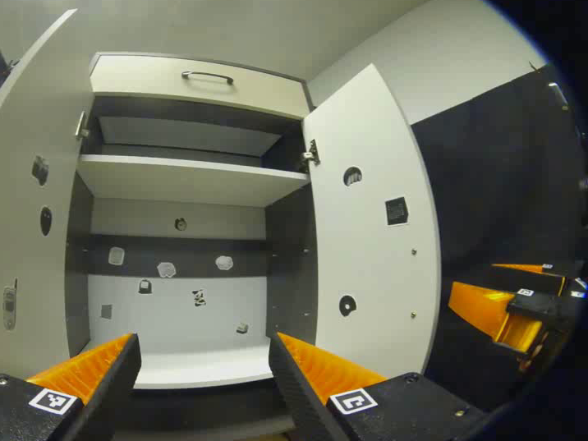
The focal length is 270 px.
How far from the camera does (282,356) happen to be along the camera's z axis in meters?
0.13

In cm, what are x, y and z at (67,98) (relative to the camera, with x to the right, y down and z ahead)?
(-30.6, -21.3, 23.5)

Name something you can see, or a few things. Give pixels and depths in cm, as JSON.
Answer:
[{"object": "white shoe cabinet", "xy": [186, 181], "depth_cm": 50.6}, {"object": "handle", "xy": [207, 76], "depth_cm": 49.4}]

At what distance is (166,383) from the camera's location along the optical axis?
0.32 metres

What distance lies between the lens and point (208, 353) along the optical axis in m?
0.52

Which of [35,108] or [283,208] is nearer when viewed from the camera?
[35,108]

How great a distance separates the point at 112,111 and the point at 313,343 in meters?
0.71

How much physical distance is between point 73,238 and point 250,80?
570 mm

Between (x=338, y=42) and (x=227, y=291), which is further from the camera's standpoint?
(x=338, y=42)

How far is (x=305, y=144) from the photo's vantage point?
56.7 centimetres

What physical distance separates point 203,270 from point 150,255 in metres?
0.14

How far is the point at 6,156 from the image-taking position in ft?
0.39

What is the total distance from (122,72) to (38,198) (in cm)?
40.5

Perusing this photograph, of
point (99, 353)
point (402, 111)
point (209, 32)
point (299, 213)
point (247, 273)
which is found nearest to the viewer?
point (99, 353)

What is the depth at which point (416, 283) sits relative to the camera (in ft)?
1.02

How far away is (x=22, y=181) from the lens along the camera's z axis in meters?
0.15

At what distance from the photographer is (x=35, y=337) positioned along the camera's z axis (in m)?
0.16

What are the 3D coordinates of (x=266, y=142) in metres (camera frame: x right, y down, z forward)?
(-0.064, -0.237, 0.678)
